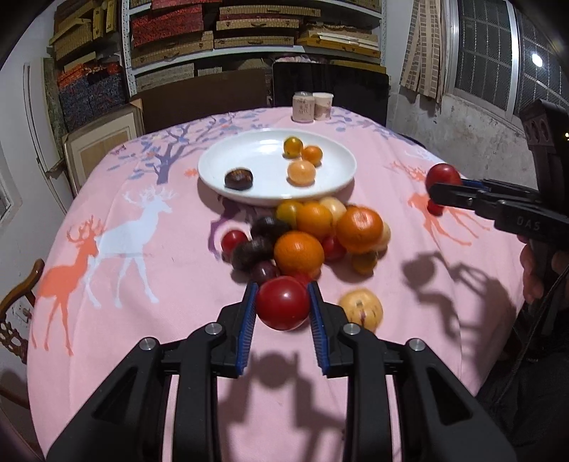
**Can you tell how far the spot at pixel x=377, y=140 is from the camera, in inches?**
The camera is 18.6 in from the spot at pixel x=377, y=140.

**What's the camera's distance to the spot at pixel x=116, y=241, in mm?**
237 mm or so.

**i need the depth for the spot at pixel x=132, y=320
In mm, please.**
Its depth is about 165 mm.

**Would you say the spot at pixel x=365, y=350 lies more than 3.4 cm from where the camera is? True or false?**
true

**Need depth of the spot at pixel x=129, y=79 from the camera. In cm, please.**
About 85.8 cm.

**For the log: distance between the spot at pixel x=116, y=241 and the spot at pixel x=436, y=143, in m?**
Roughly 1.854 m in a straight line.

